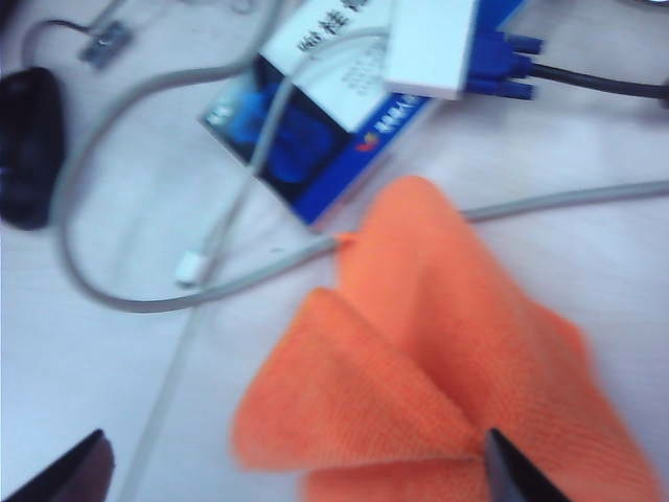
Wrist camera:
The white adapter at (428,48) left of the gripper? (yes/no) no
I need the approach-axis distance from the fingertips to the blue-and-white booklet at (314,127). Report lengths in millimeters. 199 millimeters forward.
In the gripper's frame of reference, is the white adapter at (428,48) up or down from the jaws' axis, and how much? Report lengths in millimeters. The gripper should go 42 millimeters up.
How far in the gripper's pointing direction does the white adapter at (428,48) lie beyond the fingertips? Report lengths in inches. 7.9 inches ahead.
